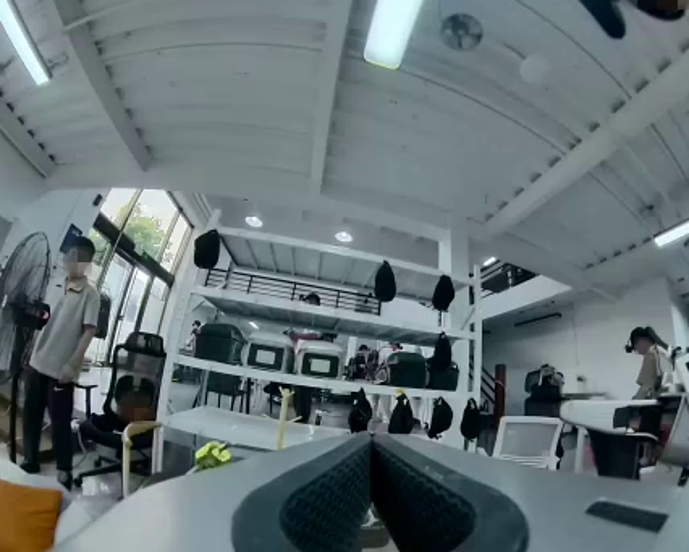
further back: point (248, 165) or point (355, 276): point (248, 165)
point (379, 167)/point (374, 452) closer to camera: point (374, 452)
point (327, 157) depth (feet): 7
